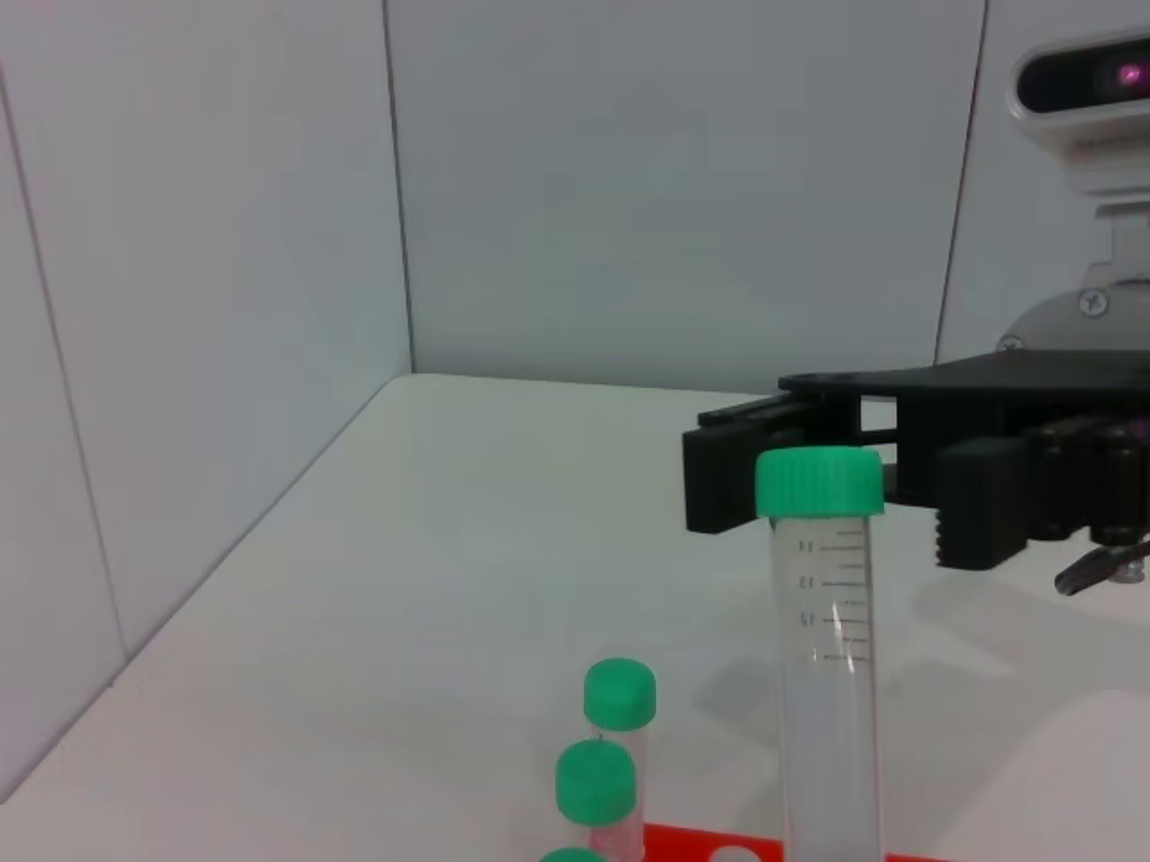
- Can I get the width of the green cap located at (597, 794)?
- 2.0 cm.
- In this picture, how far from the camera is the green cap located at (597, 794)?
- 27.6 cm.
